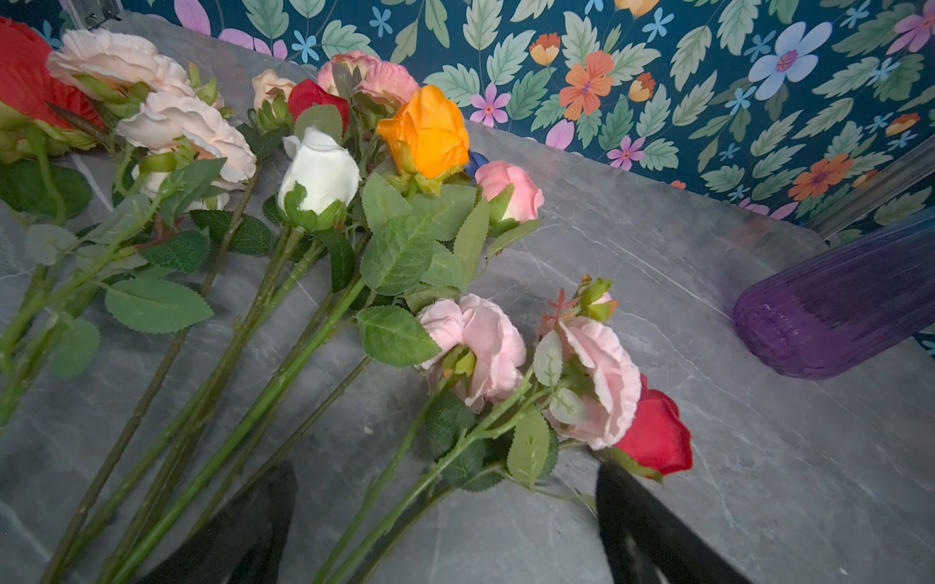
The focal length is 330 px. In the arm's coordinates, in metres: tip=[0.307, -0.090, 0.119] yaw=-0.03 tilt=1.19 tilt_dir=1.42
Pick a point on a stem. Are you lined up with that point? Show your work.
Stem: at (124, 441)
Where the gripper would land, going straight down: (386, 534)
Gap right in the image ≈ -0.130 m
Gap up in the image ≈ 0.030 m
Image right, in the arm's axes = (cos(yaw), sin(yaw)) = (cos(-0.03), sin(-0.03)) = (1.000, -0.030)
Image up, in the arm's axes = (-sin(yaw), cos(yaw)) = (0.030, 1.000)
Move = gap right · image right + gap up · image up = -0.130 · (1.000, -0.030) + 0.030 · (0.030, 1.000) = (-0.129, 0.034) m
Target = tip + move = (0.307, -0.090) + (-0.129, 0.034) = (0.178, -0.056) m
Distance to move = √((-0.129)² + 0.034²) = 0.133 m
Lined up (within 0.02 m)? 0.133 ≥ 0.02, so no
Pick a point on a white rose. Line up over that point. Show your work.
White rose: at (323, 169)
Where the gripper would land, going straight down: (386, 534)
Gap right in the image ≈ -0.073 m
Gap up in the image ≈ 0.167 m
Image right, in the arm's axes = (cos(yaw), sin(yaw)) = (cos(-0.03), sin(-0.03)) = (1.000, -0.030)
Image up, in the arm's axes = (-sin(yaw), cos(yaw)) = (0.030, 1.000)
Move = gap right · image right + gap up · image up = -0.073 · (1.000, -0.030) + 0.167 · (0.030, 1.000) = (-0.068, 0.169) m
Target = tip + move = (0.307, -0.090) + (-0.068, 0.169) = (0.239, 0.079) m
Distance to move = √((-0.068)² + 0.169²) = 0.182 m
Lined up to begin with (within 0.02 m)? 0.182 ≥ 0.02, so no
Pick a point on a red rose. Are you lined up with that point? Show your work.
Red rose: at (657, 439)
Where the gripper would land, going straight down: (386, 534)
Gap right in the image ≈ 0.157 m
Gap up in the image ≈ 0.045 m
Image right, in the arm's axes = (cos(yaw), sin(yaw)) = (cos(-0.03), sin(-0.03)) = (1.000, -0.030)
Image up, in the arm's axes = (-sin(yaw), cos(yaw)) = (0.030, 1.000)
Move = gap right · image right + gap up · image up = 0.157 · (1.000, -0.030) + 0.045 · (0.030, 1.000) = (0.158, 0.040) m
Target = tip + move = (0.307, -0.090) + (0.158, 0.040) = (0.465, -0.050) m
Distance to move = √(0.158² + 0.040²) = 0.163 m
Lined up (within 0.02 m)? 0.163 ≥ 0.02, so no
